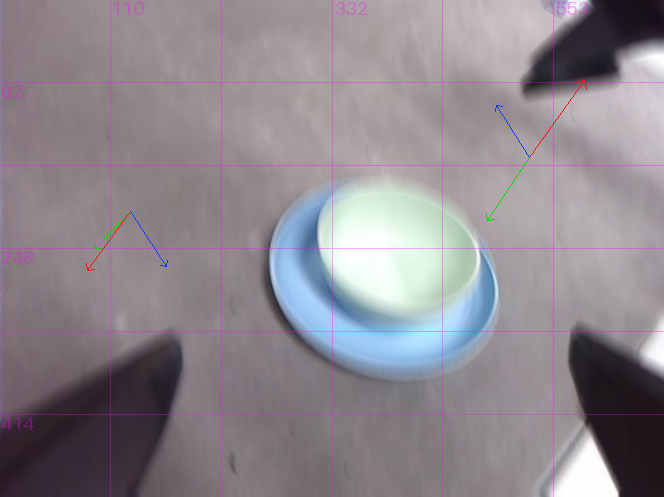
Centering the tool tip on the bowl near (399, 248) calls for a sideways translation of 0.7 inches right.
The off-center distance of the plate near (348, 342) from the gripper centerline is 1.0 inches left.
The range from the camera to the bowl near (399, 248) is 19.2 inches.
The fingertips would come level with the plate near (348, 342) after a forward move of 9.8 inches.
